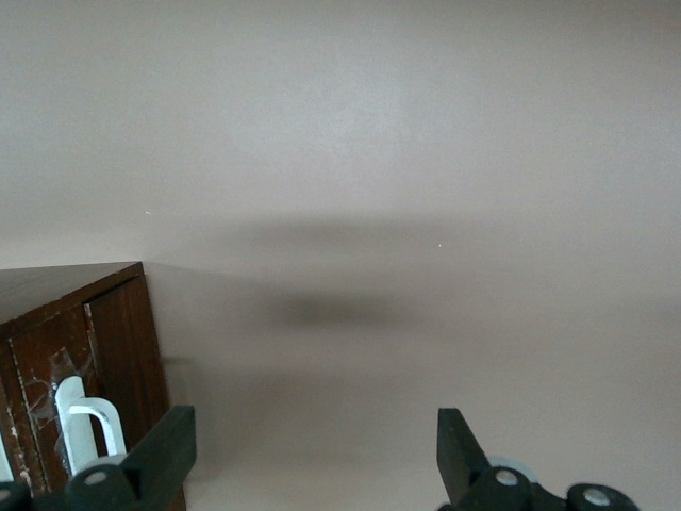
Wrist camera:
range to the spot at (146, 131)	44.2 cm
true distance the spot at (146, 131) to the spot at (175, 226)	10.5 cm
the spot at (465, 130) z distance from camera	44.0 cm
range to the spot at (175, 226)	46.7 cm
greater camera distance (the spot at (139, 215), the spot at (507, 494))	the spot at (139, 215)
distance camera to the spot at (237, 318)	49.3 cm
